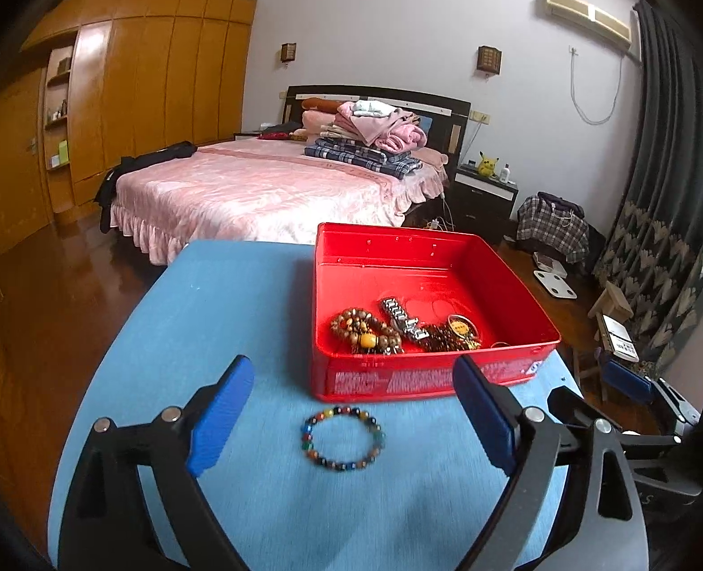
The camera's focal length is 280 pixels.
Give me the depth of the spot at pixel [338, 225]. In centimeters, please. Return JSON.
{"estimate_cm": 36.3}
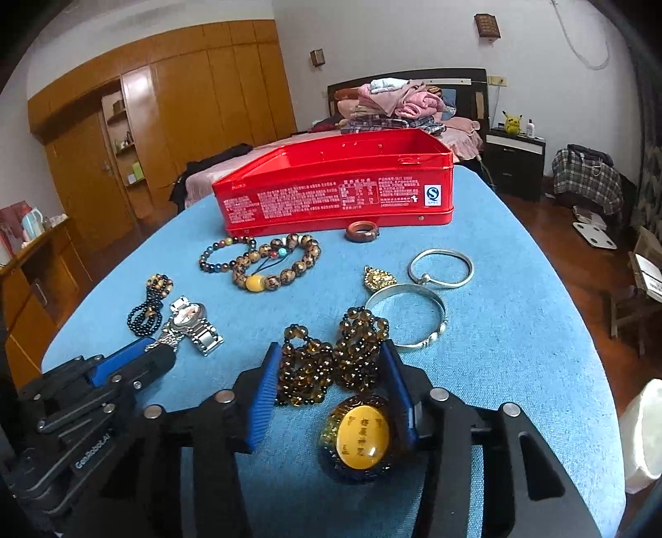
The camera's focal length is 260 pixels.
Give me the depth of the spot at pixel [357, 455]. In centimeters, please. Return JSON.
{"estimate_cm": 7.3}
